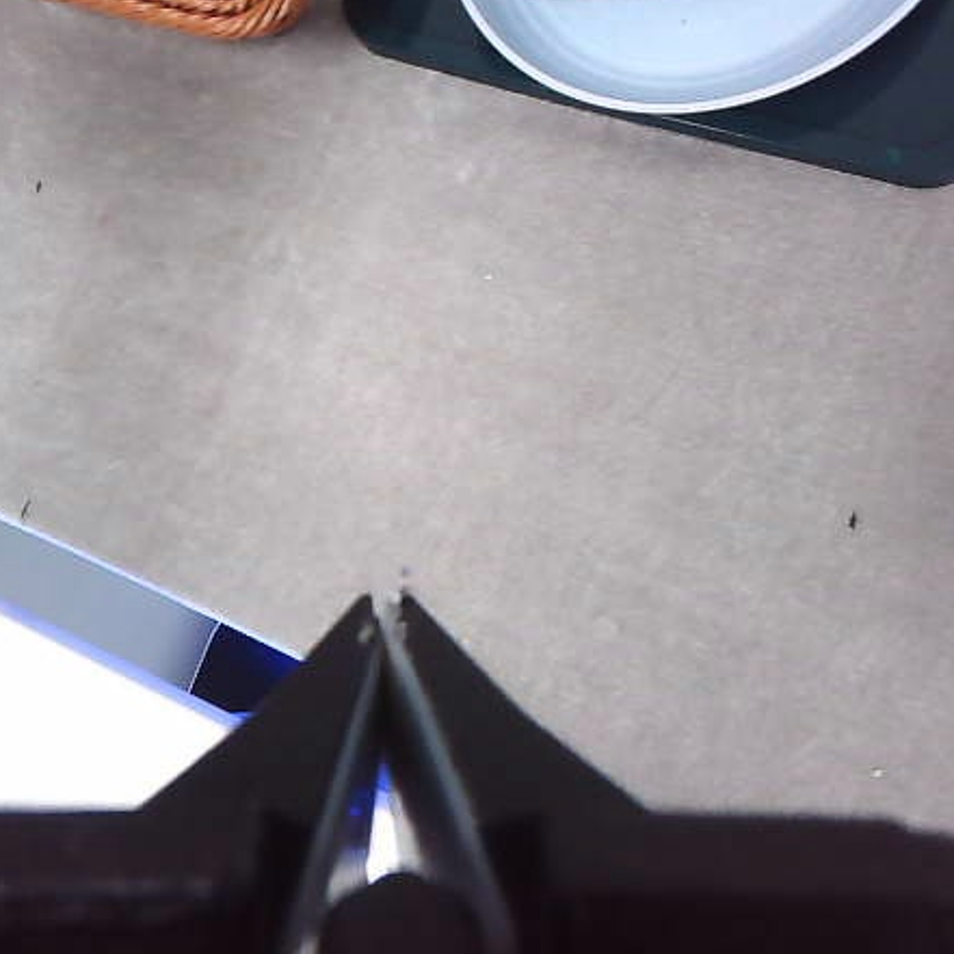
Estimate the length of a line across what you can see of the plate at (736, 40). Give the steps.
Actual size ≈ 15.7 cm
Edges: (470, 15), (905, 15)
Apparent size = 905 - 470 = 435 px
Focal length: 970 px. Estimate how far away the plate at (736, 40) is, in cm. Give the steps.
Depth = focal length × actual size / apparent size = 970 × 15.7 / 435 = 35.0 cm
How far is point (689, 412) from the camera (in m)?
0.370
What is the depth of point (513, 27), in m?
0.400
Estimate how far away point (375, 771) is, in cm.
11.5
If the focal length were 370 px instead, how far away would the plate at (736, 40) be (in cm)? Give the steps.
Depth = focal length × actual size / apparent size = 370 × 15.7 / 435 = 13.4 cm
